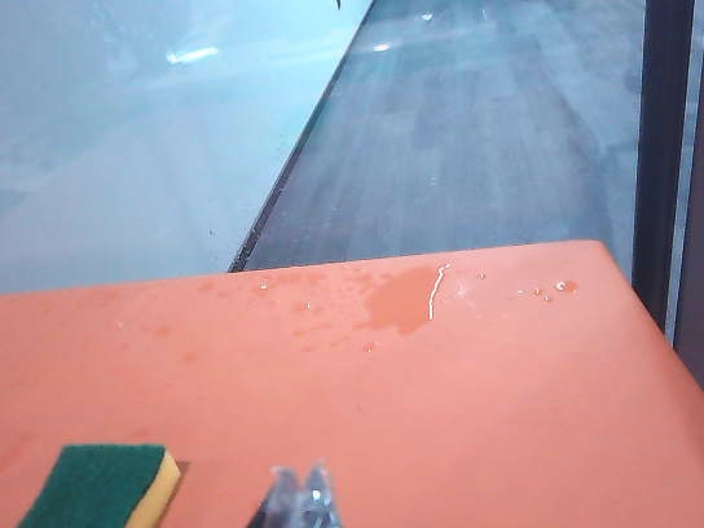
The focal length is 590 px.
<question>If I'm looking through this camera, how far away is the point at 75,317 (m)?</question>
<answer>0.551 meters</answer>
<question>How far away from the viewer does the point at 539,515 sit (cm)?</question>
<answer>30.5 centimeters</answer>
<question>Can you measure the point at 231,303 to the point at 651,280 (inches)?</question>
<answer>16.5 inches</answer>
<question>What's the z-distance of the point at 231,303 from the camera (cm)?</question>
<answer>52.4 centimeters</answer>
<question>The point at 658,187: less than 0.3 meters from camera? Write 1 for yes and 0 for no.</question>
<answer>0</answer>
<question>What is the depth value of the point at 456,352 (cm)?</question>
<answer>41.6 centimeters</answer>
